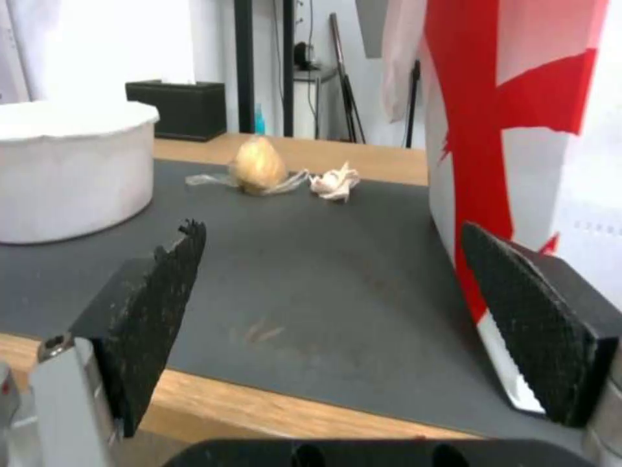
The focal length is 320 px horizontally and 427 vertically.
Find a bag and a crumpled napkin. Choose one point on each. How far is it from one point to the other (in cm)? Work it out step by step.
Bag: pixel (518, 96), depth ≈ 19.0 cm
Crumpled napkin: pixel (334, 182), depth ≈ 49.7 cm
Difference in the image plane ≈ 9.0 cm
Depth difference = 49.7 - 19.0 = 30.7 cm
Distance = √(difference in the image plane² + depth difference²) = √(9.0² + 30.7²) = 32.0 cm
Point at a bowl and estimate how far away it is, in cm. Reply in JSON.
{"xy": [70, 168], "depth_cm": 32.8}
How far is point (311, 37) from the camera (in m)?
2.715
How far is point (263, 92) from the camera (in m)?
1.393
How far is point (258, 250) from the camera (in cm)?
36.1
